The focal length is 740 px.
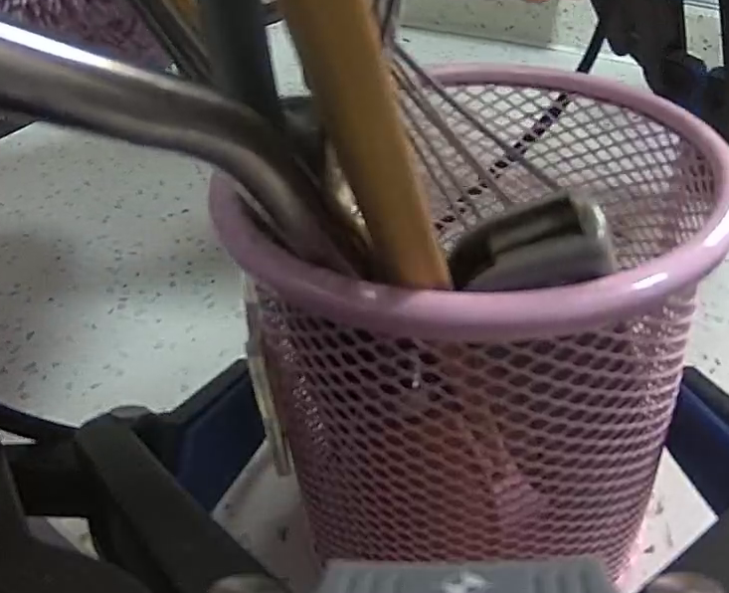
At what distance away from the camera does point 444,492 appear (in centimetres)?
9.3

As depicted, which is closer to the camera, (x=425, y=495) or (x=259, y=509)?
(x=425, y=495)

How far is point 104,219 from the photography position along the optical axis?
0.930 ft

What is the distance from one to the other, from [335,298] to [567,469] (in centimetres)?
3.7

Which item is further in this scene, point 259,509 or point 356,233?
point 259,509

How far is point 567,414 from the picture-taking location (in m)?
0.085

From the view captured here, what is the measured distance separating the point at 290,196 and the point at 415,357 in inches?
0.85

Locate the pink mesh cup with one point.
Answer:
(478,330)

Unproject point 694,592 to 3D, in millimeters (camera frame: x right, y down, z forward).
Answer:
(29, 28, 60)

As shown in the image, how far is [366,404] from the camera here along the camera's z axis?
0.088 metres

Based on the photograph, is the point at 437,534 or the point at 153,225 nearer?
the point at 437,534

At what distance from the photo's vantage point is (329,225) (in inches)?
3.08

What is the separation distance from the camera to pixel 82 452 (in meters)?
0.088

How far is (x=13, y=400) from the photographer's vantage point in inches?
7.93

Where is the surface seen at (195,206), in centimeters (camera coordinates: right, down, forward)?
(-6.6, -3.4, 28.7)

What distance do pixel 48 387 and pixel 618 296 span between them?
17.8cm

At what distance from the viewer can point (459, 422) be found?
8.5cm
